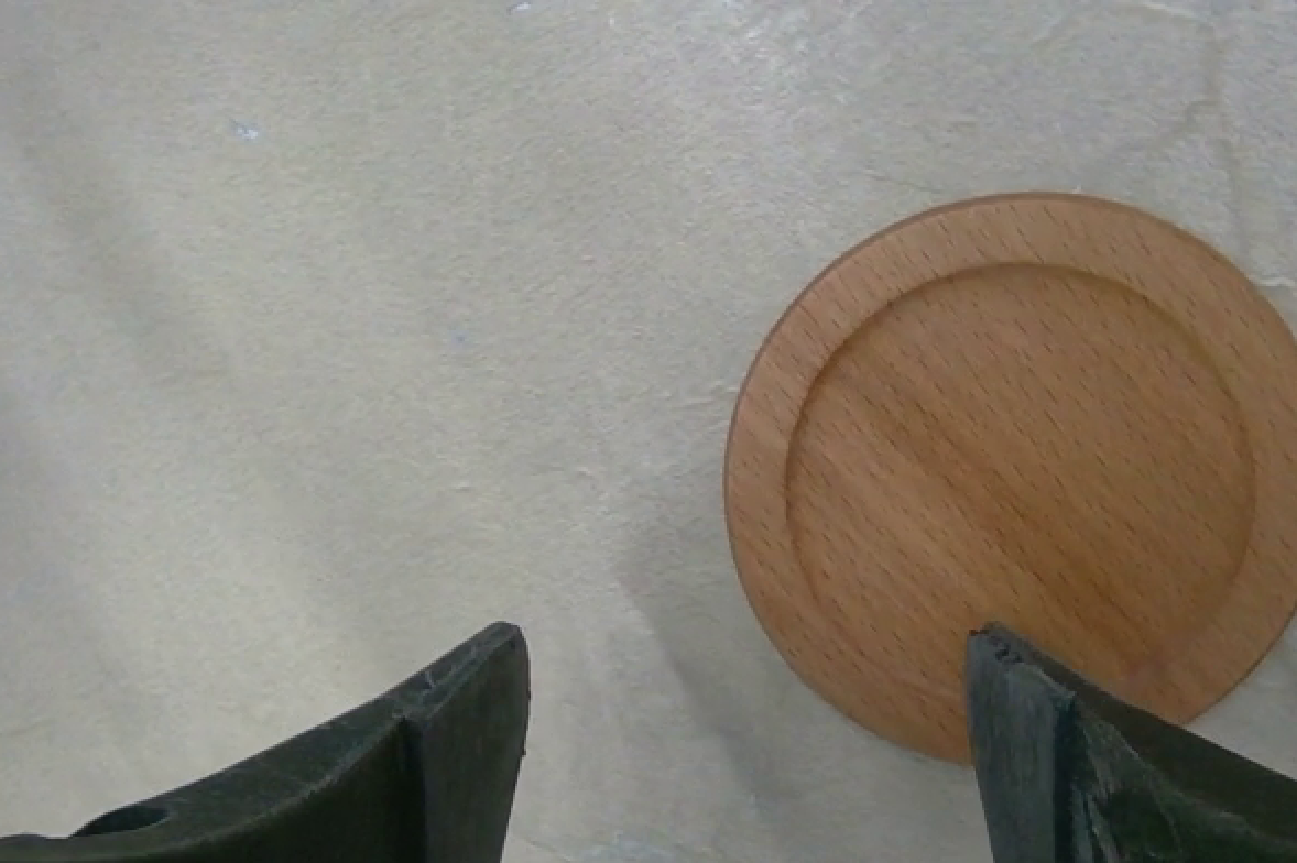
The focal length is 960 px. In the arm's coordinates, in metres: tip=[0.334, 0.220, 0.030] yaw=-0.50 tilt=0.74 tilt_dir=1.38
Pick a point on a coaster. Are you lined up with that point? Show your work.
Coaster: at (1029, 467)
Where the gripper would land, going straight down: (766, 620)
Error right in the image ≈ 0.041 m
Error up in the image ≈ 0.027 m
Image right, in the arm's axes = (cos(yaw), sin(yaw)) = (cos(-0.50), sin(-0.50)) = (0.878, -0.479)
Image up, in the arm's axes = (-sin(yaw), cos(yaw)) = (0.479, 0.878)
Move = error right · image right + error up · image up = 0.041 · (0.878, -0.479) + 0.027 · (0.479, 0.878) = (0.049, 0.004) m
New position = tip + move = (0.334, 0.220) + (0.049, 0.004) = (0.383, 0.224) m
Length of the move = √(0.049² + 0.004²) = 0.049 m
Lined up (within 0.02 m)? 0.049 ≥ 0.02, so no
